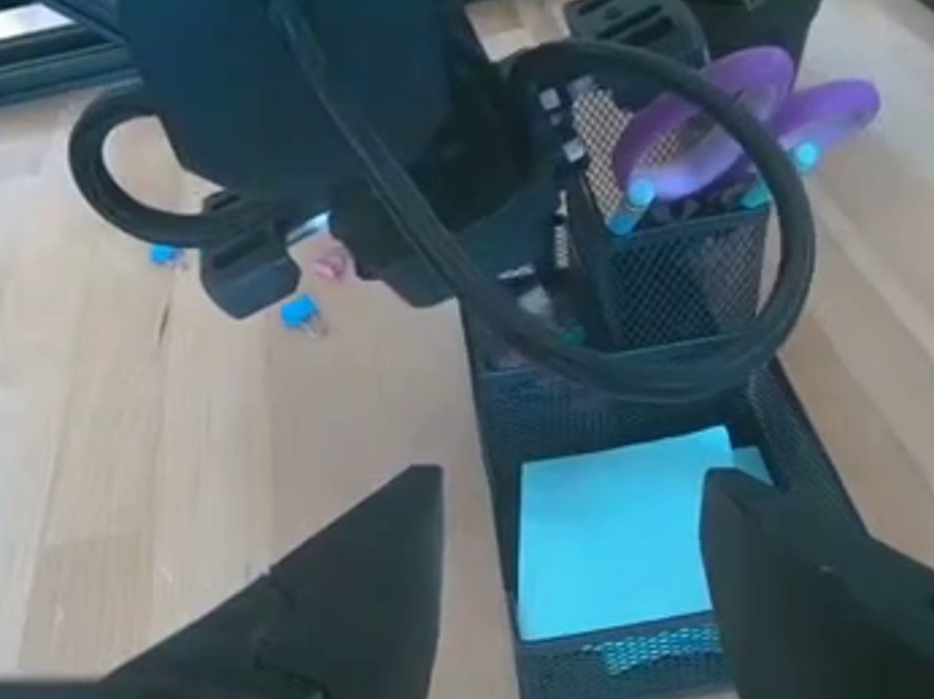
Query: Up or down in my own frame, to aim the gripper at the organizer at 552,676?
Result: down
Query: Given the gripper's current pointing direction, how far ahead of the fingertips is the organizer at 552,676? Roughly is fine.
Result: 114 millimeters
